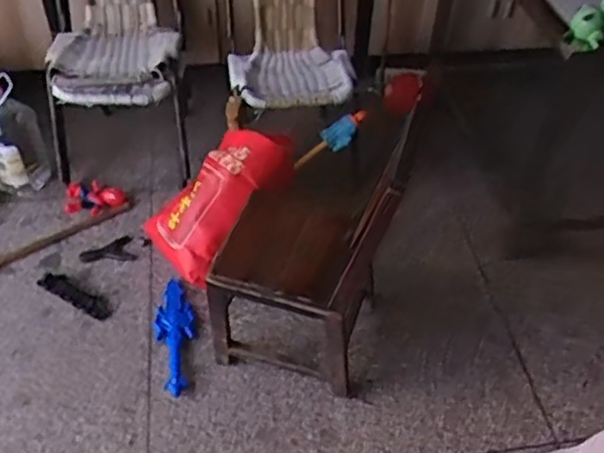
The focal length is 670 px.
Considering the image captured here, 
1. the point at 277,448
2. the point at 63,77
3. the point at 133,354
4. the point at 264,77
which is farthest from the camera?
the point at 264,77

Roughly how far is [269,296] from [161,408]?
0.40 meters

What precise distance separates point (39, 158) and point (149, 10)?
534mm

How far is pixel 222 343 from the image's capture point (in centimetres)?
154.4

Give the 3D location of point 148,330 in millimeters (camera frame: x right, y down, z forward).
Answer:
(-375, 255, 1660)

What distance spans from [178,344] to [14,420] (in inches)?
15.20

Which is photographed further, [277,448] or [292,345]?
[292,345]

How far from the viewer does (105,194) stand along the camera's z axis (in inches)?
76.54

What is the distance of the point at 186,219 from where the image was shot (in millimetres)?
1677

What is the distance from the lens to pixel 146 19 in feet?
6.51

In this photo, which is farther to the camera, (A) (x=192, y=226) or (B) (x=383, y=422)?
(A) (x=192, y=226)

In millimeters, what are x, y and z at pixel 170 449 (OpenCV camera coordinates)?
(-283, 481, 1455)

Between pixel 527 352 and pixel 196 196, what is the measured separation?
931 millimetres

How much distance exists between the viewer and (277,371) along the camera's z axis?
1.57 m

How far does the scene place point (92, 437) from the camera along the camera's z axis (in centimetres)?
147.5

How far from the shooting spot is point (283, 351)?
1.68 m

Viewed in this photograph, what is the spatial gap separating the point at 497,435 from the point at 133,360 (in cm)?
86.1

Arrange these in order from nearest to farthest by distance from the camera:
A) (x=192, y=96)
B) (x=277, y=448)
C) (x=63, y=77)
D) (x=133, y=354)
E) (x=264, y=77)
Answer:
(x=277, y=448) < (x=133, y=354) < (x=63, y=77) < (x=264, y=77) < (x=192, y=96)

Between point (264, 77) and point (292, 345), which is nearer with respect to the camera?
point (292, 345)

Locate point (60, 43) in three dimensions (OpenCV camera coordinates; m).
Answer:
(-0.664, -0.505, 1.876)

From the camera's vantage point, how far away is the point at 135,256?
1.85 metres

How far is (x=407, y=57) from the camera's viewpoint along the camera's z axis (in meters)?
2.50

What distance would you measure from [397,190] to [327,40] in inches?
43.73
